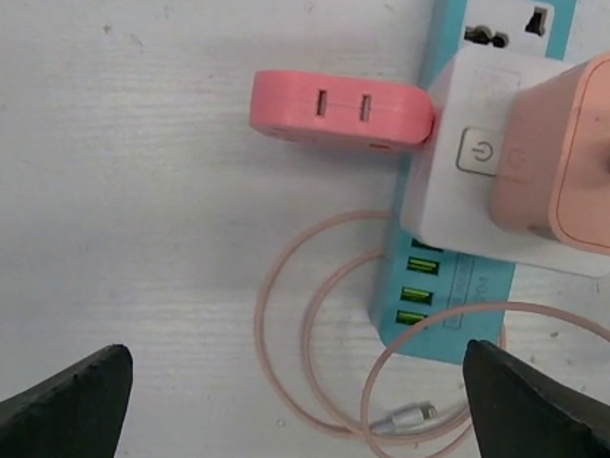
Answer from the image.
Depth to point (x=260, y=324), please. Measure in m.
0.259
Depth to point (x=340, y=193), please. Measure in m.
0.253
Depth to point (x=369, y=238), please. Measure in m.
0.256
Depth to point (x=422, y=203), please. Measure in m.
0.167
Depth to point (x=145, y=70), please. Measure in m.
0.247
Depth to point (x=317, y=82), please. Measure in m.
0.168
